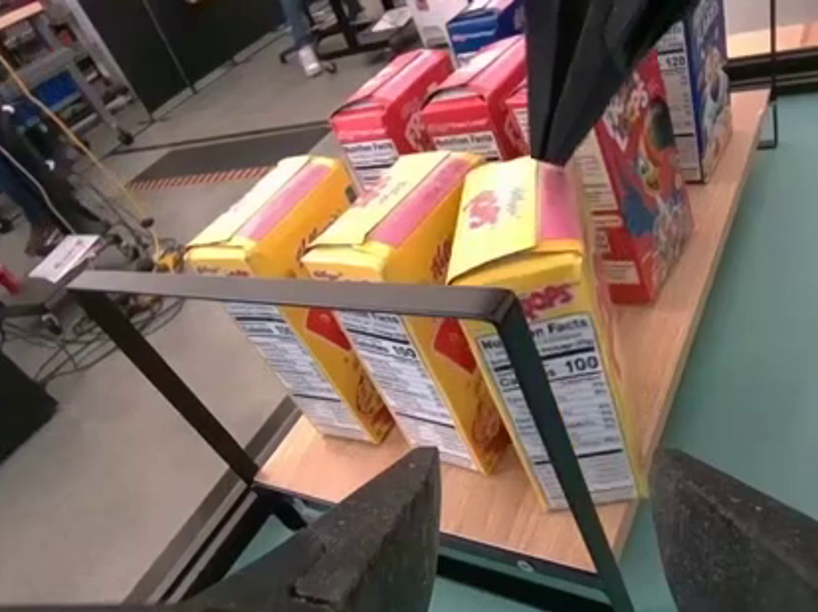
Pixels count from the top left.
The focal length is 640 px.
Along the gripper's pointing direction, the yellow cereal box located at 525,228 lies ahead of the fingertips by 0.100 m.
Along the gripper's pointing direction, the red box located at 379,129 lies ahead of the fingertips by 0.259 m.
Along the gripper's pointing direction, the blue cereal box located at 692,42 lies ahead of the fingertips by 0.292 m.
With respect to the gripper tips, the lateral displacement of the blue cereal box located at 692,42 is 0.100 m to the right.
Seen from the wrist camera, the red box located at 379,129 sits off the gripper axis vertically, at 0.056 m up.
In the camera picture, the vertical way to aim at the blue cereal box located at 692,42 is up.
